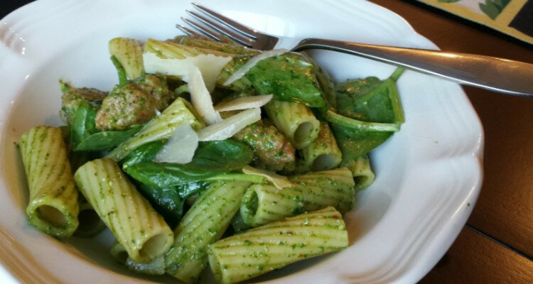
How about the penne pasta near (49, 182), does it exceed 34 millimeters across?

nope

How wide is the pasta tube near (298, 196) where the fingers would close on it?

15 millimeters

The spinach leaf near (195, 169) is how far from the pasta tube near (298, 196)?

44 millimeters

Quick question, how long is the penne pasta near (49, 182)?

45 millimeters

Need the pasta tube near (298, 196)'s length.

48 millimeters

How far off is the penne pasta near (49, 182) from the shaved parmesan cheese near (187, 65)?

79 millimeters

